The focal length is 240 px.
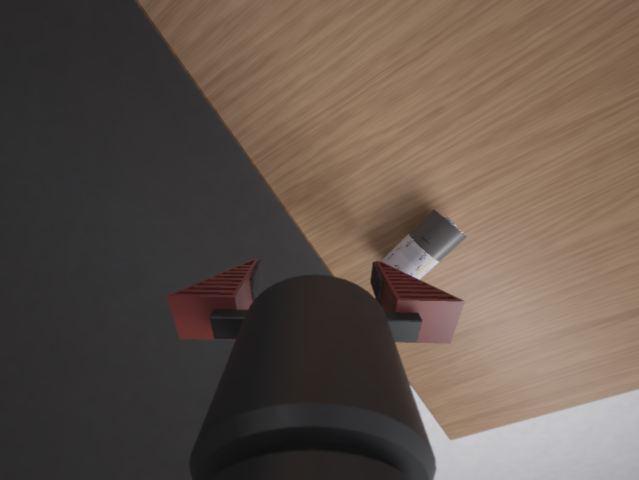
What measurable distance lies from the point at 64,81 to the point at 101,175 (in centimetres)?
10.1

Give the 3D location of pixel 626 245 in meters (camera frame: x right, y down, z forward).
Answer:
(0.218, 0.004, 0.173)

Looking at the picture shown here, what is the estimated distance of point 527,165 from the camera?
14.9cm

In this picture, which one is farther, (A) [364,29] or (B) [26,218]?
(B) [26,218]

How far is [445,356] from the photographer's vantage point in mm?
227

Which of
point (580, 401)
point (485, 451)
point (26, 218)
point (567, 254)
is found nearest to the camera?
point (26, 218)

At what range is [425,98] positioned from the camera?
134 mm

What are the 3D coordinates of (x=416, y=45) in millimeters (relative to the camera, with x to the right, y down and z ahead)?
(49, -98, 124)

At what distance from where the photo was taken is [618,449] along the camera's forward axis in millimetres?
1472

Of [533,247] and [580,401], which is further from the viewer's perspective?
[580,401]

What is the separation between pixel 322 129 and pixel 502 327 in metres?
0.22

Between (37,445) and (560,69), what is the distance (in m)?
0.32

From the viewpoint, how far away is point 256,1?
117 mm

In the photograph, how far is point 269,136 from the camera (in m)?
0.14

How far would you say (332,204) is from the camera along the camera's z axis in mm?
162

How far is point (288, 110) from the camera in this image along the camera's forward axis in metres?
0.14

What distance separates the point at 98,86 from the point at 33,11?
71 millimetres

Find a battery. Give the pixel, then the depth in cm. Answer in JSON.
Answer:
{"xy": [425, 245], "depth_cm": 14.8}
